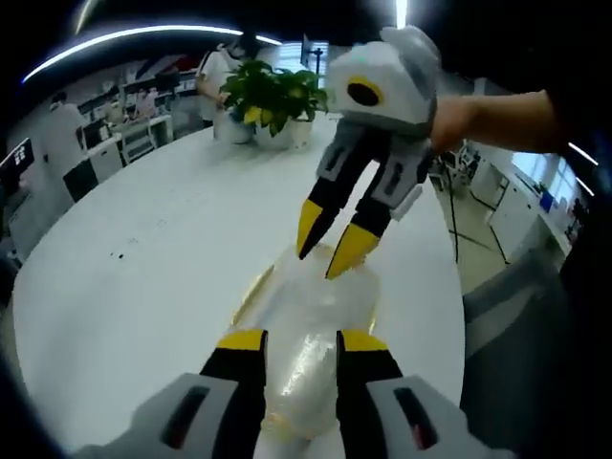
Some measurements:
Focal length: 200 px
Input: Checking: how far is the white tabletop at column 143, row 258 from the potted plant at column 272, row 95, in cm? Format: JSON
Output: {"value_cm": 53.3}
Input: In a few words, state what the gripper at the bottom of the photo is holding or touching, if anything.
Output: A clear, shiny plastic-looking item
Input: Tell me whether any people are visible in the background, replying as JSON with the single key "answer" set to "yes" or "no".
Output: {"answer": "yes"}
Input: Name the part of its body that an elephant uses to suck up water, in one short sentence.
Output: An elephant uses its trunk to suck up water.
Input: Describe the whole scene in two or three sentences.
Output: A wide-angle view shows a white tabletop with a shiny, see-through item on it and leafy green plants at the far end. A gripper with yellow-tipped black fingers is at the bottom of the view, and a person's arm reaches in from the right with a similar device. Behind the table is a busy indoor workspace with people, benches and bright strip lights.
